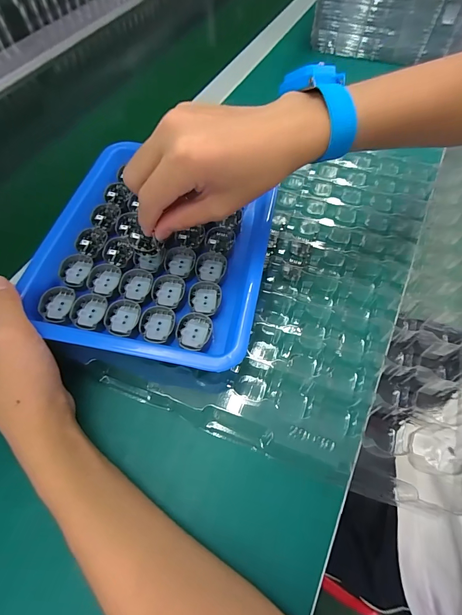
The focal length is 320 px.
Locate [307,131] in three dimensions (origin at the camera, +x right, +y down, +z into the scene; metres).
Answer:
(0.047, -0.109, 0.201)

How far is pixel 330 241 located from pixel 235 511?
24.9cm

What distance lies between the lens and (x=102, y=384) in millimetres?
253

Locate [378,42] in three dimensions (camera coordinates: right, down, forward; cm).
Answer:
(22.5, -40.3, 49.2)

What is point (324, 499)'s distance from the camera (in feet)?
0.712

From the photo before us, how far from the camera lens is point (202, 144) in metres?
0.182

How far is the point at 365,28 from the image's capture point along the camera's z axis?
1.588 feet

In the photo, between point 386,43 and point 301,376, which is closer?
point 301,376

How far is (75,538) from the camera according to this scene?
0.162 metres

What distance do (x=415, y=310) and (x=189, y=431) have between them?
16.04 inches

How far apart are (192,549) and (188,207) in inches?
8.08

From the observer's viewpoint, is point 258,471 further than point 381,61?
No

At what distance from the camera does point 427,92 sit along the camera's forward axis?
226 millimetres

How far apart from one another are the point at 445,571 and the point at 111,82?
5.060ft

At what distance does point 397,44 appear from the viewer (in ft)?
1.603

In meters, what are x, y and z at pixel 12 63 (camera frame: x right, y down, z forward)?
(-0.340, -0.380, 0.503)

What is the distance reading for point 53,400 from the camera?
20.2 centimetres

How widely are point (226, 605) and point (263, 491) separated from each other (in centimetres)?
7.0

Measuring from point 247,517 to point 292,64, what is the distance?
630 mm

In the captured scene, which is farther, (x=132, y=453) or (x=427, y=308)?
(x=427, y=308)

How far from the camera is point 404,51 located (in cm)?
49.3

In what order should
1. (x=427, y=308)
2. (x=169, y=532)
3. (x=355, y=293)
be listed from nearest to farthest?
(x=169, y=532) < (x=355, y=293) < (x=427, y=308)

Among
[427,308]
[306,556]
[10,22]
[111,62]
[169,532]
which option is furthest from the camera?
[111,62]
